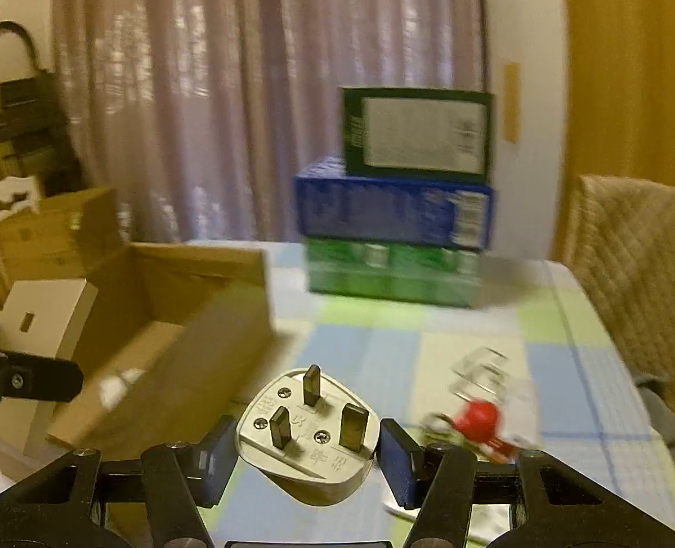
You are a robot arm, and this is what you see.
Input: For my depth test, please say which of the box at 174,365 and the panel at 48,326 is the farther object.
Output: the box
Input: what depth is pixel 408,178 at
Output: roughly 55.9 centimetres
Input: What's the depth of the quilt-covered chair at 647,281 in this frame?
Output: roughly 66.7 centimetres
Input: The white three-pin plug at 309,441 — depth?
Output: roughly 12.5 centimetres
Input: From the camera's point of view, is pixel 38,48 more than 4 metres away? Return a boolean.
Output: false
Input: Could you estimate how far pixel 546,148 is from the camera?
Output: roughly 77.7 centimetres
